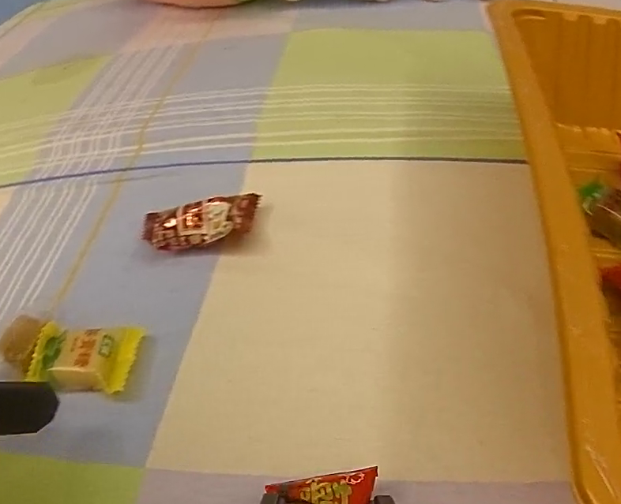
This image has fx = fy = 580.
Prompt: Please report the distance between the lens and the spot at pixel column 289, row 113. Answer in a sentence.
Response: The camera is 34.1 cm from the spot at pixel column 289, row 113.

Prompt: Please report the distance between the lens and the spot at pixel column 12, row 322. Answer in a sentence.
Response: The camera is 24.6 cm from the spot at pixel column 12, row 322.

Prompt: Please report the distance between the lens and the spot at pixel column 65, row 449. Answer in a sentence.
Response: The camera is 19.3 cm from the spot at pixel column 65, row 449.

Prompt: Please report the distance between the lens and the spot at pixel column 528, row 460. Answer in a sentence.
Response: The camera is 16.9 cm from the spot at pixel column 528, row 460.

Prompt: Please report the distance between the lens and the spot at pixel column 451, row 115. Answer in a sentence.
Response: The camera is 32.1 cm from the spot at pixel column 451, row 115.

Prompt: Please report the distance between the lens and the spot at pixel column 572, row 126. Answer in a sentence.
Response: The camera is 29.6 cm from the spot at pixel column 572, row 126.

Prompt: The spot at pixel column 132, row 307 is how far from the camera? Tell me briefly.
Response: Looks like 24.2 cm.

